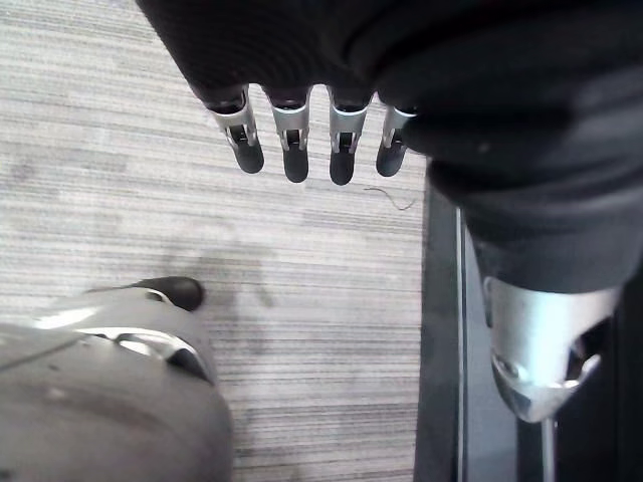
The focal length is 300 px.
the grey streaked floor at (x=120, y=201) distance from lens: 53.0 centimeters
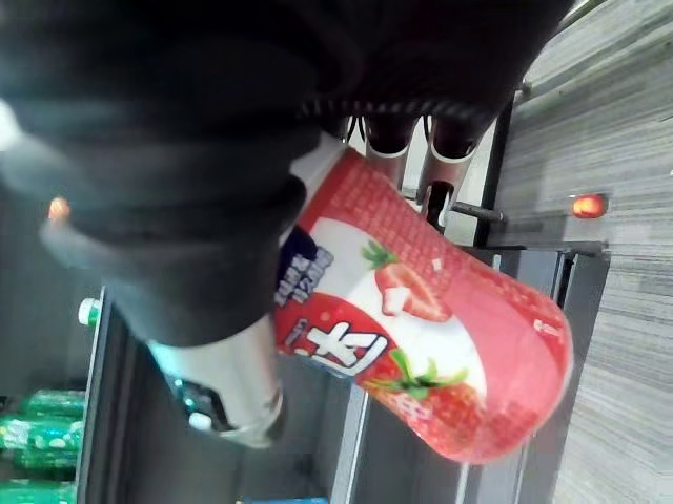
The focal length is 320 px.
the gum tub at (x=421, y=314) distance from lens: 8.7 centimeters
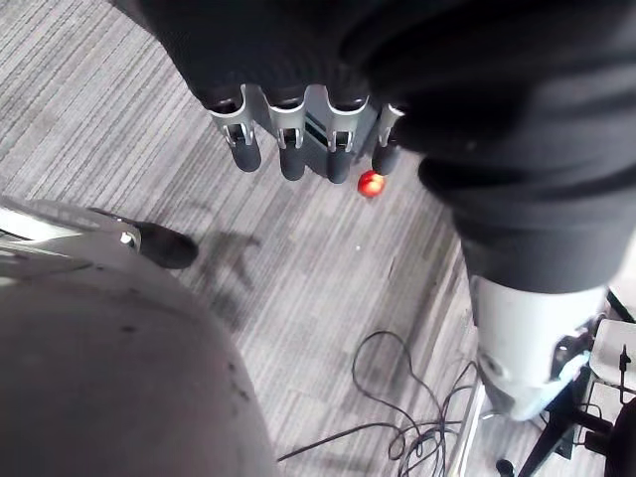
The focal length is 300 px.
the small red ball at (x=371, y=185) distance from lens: 69.3 centimeters
